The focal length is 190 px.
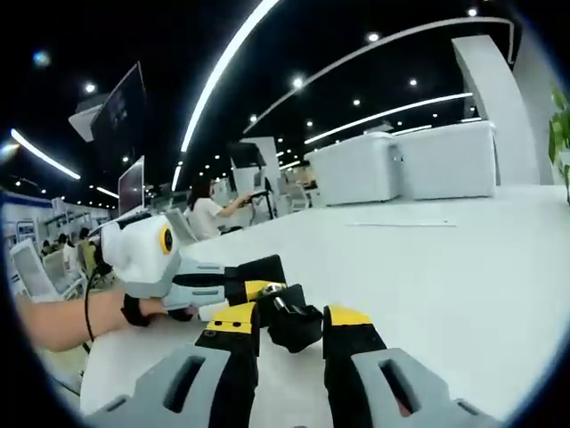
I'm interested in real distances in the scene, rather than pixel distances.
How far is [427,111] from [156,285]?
18.252 ft

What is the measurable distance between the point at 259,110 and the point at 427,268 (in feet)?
14.43

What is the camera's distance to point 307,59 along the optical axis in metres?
2.31

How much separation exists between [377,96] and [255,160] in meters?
3.52

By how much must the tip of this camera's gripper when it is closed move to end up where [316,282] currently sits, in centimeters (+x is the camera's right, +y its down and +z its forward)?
(1.8, 2.9, 9.7)

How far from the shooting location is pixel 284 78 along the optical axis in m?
2.77

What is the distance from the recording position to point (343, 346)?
59mm

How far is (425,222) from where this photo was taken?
0.34m

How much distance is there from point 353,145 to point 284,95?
3389 millimetres

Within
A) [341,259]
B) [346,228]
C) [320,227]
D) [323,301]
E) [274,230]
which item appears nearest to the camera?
[323,301]

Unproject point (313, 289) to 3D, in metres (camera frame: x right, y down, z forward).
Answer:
(0.024, 0.088, 0.209)

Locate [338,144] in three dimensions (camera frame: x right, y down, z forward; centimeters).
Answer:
(19.6, -30.4, 74.6)

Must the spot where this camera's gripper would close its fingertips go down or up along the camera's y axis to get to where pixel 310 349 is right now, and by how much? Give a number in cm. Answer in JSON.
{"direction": "down", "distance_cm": 4.7}

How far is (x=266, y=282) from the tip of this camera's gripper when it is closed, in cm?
7.7

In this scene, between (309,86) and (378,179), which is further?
(309,86)

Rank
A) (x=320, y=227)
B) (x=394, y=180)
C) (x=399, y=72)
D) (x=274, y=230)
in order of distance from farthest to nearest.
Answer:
1. (x=399, y=72)
2. (x=394, y=180)
3. (x=274, y=230)
4. (x=320, y=227)

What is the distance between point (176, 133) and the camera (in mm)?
3316

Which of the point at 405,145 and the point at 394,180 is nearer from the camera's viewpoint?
the point at 405,145

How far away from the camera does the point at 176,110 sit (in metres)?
2.60

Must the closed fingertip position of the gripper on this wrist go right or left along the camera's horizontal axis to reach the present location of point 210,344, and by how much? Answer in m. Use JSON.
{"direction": "left", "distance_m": 0.044}

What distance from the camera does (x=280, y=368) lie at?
0.10 metres

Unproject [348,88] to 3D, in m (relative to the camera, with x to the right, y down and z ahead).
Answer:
(1.209, -2.743, 3.275)

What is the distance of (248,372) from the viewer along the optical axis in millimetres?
47

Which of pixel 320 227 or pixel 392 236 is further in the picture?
pixel 320 227

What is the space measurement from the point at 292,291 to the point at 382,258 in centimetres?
15.8

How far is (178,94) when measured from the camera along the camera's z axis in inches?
87.65

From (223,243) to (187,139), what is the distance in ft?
13.69
